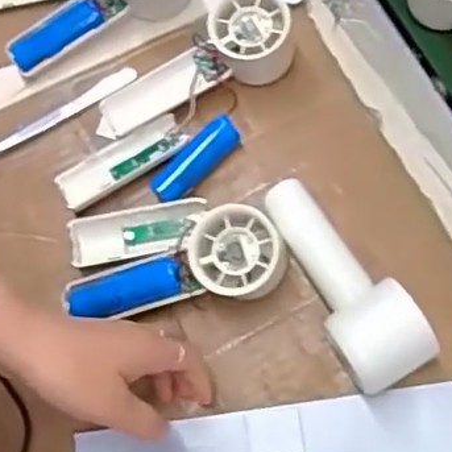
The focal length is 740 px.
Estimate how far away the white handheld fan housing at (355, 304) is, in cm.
48.7
